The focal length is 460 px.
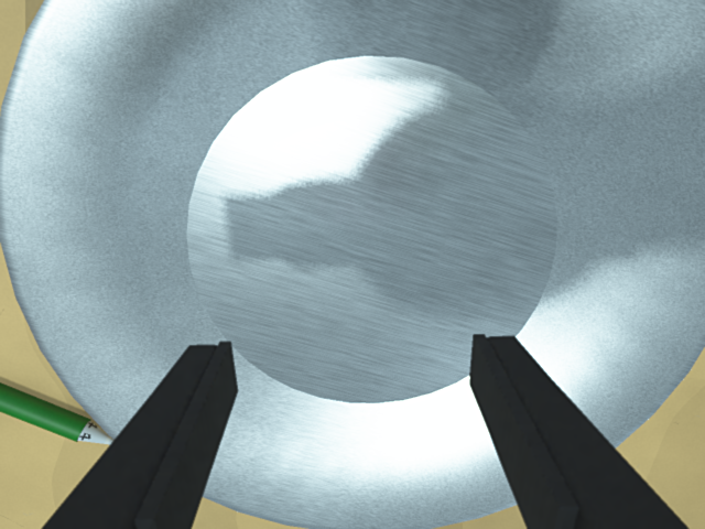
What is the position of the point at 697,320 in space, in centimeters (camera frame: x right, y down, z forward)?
(11.2, 1.8, 14.9)

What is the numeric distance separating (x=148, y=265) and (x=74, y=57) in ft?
0.215

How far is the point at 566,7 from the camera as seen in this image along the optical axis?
0.121 meters

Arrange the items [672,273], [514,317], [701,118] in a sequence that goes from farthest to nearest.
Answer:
[514,317] > [672,273] > [701,118]

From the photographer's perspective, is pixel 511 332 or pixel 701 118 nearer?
pixel 701 118

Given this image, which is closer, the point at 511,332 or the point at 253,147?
the point at 253,147

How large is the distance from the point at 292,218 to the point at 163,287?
5.2 cm

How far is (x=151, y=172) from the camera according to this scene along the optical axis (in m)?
0.144

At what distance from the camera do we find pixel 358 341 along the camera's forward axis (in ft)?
0.571

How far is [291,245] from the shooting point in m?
0.159

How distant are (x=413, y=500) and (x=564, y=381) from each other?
0.076 meters

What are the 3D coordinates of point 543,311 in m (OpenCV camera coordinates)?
(0.070, 0.017, 0.168)

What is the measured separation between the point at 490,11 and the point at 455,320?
0.329 ft

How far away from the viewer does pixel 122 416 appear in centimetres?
16.4

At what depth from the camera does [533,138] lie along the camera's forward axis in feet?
0.475

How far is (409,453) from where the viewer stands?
18.6 cm

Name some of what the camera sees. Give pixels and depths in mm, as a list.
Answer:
- plate (359, 226): 156 mm

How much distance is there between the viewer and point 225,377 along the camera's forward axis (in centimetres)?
8.0
